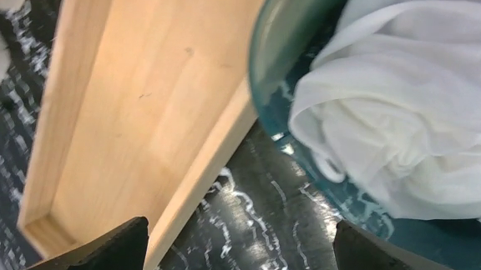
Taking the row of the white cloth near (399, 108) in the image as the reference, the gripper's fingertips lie below it.
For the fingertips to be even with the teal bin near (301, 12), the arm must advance 15.9 cm.
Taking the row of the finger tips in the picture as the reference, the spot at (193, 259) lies below it.
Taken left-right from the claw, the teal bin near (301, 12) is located 4.4 cm to the right.
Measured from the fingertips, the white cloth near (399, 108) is 14.0 cm away.
